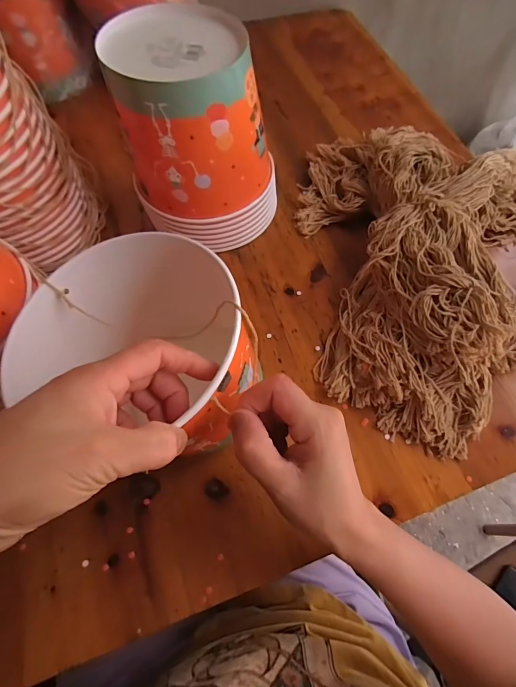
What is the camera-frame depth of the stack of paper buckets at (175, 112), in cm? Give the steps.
Edge pixels: (158, 4), (231, 250)
True size parallel to the image plane ≈ 28.0 cm
Size in pixels = √((231 − 158)² + (250 − 4)²) = 257 px
Focal length ≈ 360 px
Depth = focal length × true size / size in pixels = 360 × 28.0 / 257 = 39.2 cm
